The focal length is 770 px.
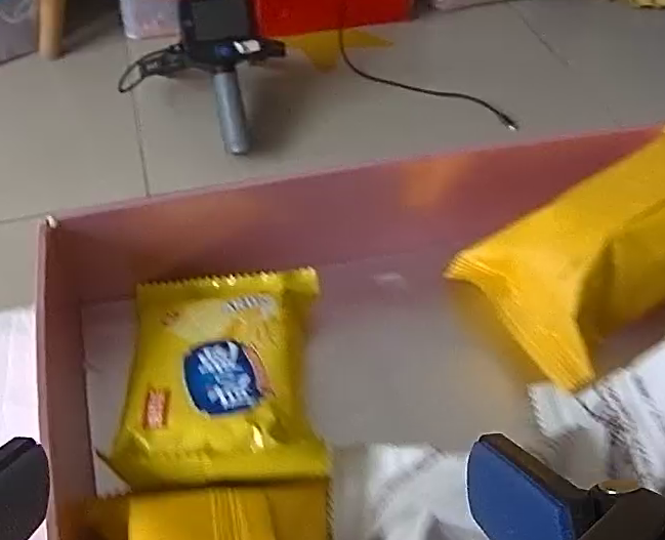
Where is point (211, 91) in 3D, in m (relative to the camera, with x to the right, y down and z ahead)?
(-0.149, -0.223, 0.930)

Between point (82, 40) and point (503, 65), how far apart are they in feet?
1.941

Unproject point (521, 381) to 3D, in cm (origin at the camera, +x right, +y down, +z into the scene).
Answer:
(6.7, 3.9, 26.2)

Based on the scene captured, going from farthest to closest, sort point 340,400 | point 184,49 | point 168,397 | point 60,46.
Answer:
point 60,46 → point 184,49 → point 340,400 → point 168,397

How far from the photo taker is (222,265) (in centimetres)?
27.8

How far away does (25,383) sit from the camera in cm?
25.4

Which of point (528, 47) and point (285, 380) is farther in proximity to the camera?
point (528, 47)

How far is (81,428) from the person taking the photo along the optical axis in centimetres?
22.8

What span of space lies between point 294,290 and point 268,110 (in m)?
0.685

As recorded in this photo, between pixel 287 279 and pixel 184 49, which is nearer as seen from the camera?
pixel 287 279

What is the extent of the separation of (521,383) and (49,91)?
2.762 ft

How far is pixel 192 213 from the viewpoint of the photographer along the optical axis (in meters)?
0.262

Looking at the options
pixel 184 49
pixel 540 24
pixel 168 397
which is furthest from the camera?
pixel 540 24

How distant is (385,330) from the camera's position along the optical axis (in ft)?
0.901

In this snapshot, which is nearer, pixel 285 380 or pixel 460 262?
pixel 285 380

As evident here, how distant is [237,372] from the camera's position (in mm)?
225

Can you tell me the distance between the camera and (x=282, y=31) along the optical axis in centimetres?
101.3

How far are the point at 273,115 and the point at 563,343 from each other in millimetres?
717

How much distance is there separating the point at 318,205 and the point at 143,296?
7.1 cm

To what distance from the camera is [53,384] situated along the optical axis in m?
0.208

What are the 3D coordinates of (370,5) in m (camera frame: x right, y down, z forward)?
(0.058, -0.373, 1.038)

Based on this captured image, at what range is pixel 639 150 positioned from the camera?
0.970ft

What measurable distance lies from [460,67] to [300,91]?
230 mm
